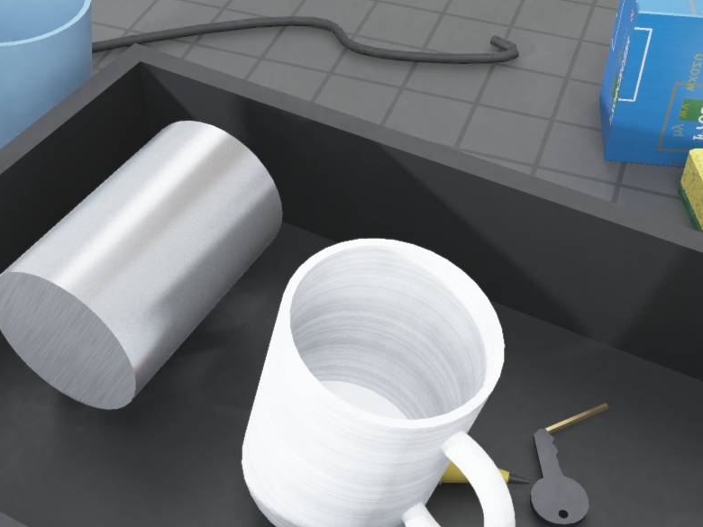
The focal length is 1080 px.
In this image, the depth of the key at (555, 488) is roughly 44.2 cm.
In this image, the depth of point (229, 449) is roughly 45.9 cm.
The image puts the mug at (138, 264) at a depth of 41.0 cm.
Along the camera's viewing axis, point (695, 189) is 56.6 cm out.
